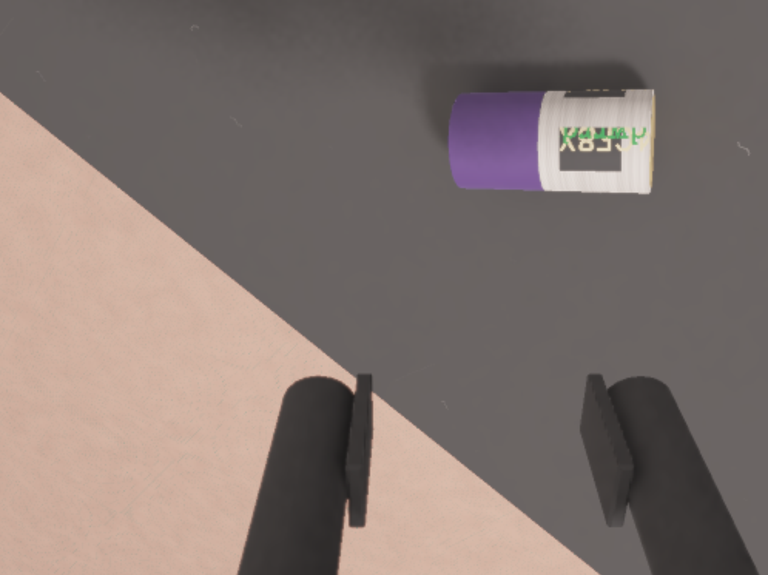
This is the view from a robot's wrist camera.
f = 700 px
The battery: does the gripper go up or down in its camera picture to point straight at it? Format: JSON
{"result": "up"}

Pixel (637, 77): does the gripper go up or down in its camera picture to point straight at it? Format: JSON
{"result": "up"}

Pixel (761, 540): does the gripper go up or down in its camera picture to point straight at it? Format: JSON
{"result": "down"}

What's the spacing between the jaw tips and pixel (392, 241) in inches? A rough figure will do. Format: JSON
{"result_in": 5}

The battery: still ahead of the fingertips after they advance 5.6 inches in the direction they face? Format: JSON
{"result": false}

